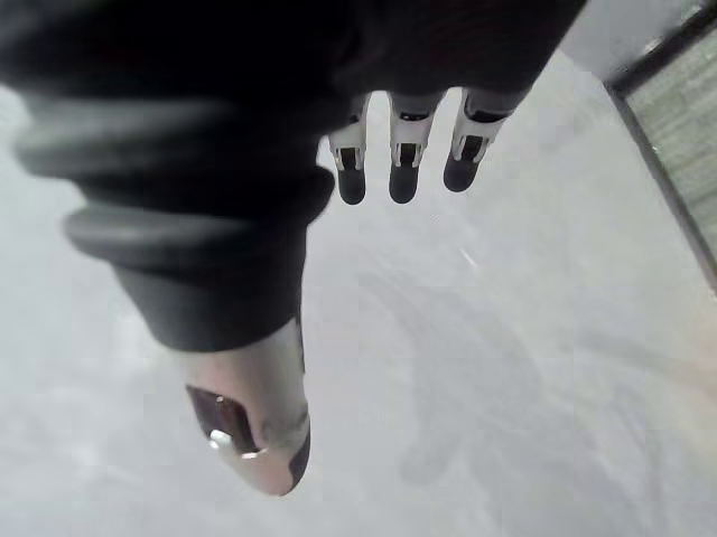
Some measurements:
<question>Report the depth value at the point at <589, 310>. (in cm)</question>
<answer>37.4 cm from the camera.</answer>
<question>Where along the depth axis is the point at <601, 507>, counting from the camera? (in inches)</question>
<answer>10.1 in or so.</answer>
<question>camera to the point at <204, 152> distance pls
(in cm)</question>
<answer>Around 4.3 cm.</answer>
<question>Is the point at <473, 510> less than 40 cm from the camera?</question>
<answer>Yes.</answer>
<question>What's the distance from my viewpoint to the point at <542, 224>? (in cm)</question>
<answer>41.0 cm, roughly.</answer>
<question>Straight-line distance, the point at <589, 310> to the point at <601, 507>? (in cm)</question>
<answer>My estimate is 19.9 cm.</answer>
